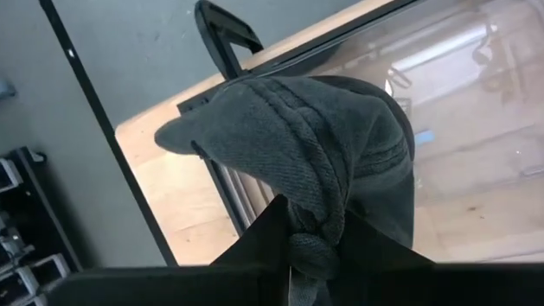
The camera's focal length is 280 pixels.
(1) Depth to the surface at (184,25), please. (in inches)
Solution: 45.9
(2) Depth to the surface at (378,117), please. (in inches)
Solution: 4.1
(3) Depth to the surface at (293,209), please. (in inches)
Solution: 3.2
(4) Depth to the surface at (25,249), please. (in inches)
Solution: 60.4
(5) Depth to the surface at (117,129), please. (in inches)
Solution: 13.3
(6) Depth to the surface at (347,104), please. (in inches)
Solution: 3.7
